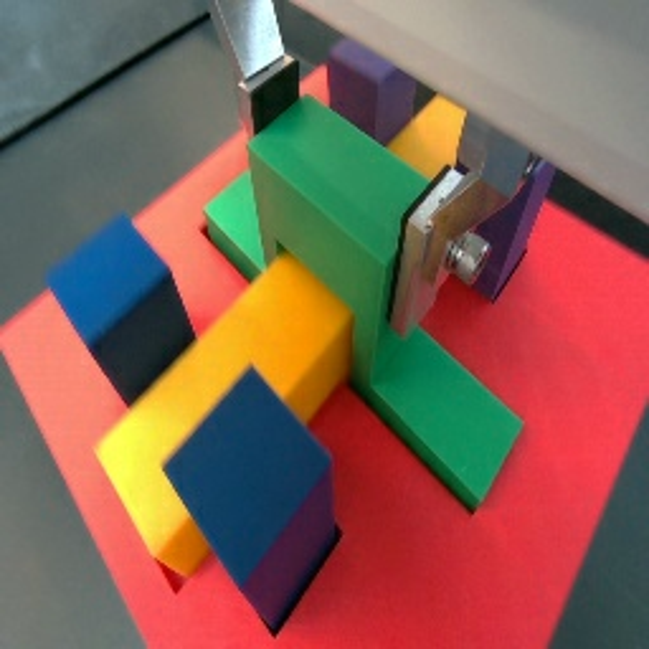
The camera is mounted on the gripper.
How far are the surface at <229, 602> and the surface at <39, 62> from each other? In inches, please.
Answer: 15.7
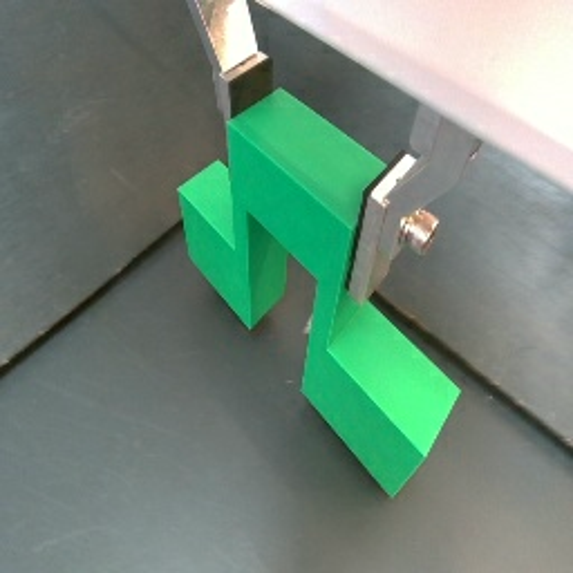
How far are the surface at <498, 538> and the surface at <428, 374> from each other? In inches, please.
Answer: 2.9
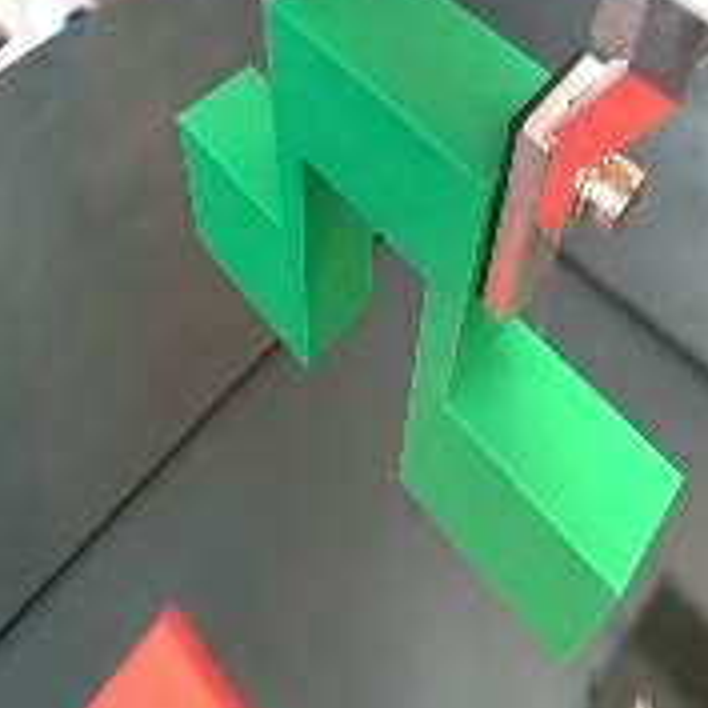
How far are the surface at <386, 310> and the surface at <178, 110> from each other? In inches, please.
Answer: 7.5
